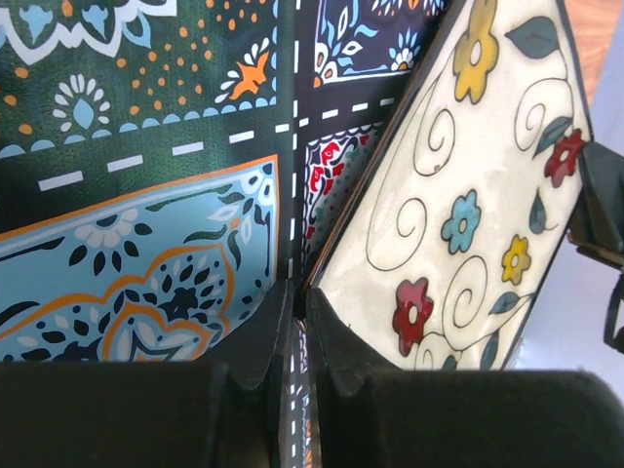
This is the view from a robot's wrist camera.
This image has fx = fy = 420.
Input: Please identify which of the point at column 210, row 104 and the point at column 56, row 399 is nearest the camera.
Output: the point at column 56, row 399
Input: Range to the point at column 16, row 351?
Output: approximately 0.090 metres
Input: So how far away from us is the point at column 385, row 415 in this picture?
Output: approximately 0.031 metres
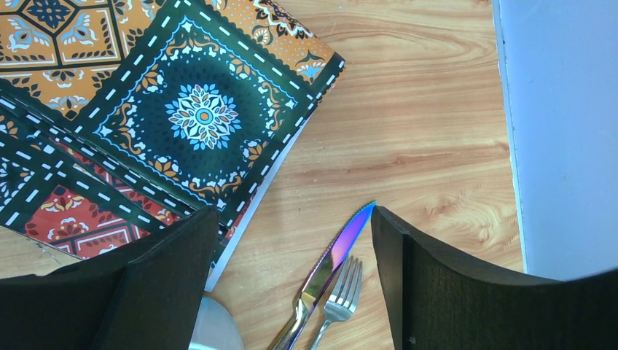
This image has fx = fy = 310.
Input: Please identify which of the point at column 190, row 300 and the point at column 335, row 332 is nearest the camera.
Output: the point at column 190, row 300
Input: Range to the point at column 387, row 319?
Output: approximately 0.298 metres
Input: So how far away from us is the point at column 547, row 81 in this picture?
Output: approximately 0.359 metres
